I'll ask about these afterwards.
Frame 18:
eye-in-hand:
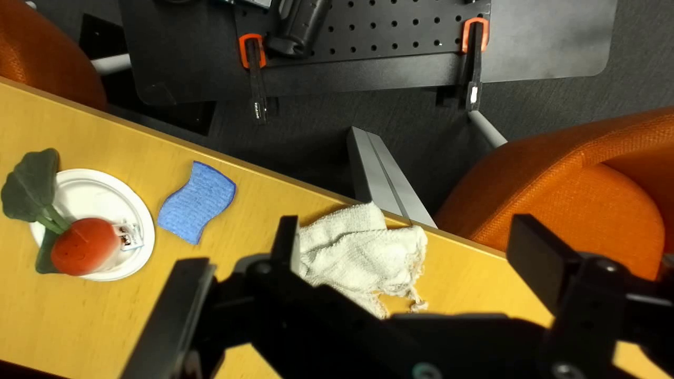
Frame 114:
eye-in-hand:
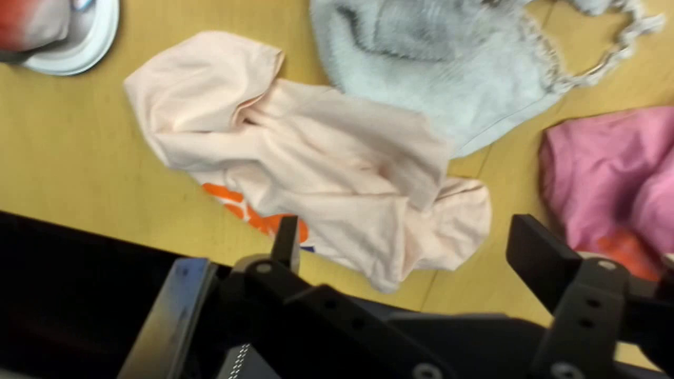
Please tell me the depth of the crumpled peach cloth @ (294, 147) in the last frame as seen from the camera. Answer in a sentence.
The crumpled peach cloth @ (294, 147) in the last frame sits 35.6 centimetres from the camera.

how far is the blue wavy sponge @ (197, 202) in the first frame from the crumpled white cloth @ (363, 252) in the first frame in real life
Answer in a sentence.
The blue wavy sponge @ (197, 202) in the first frame lies at a distance from the crumpled white cloth @ (363, 252) in the first frame of about 24.1 centimetres.

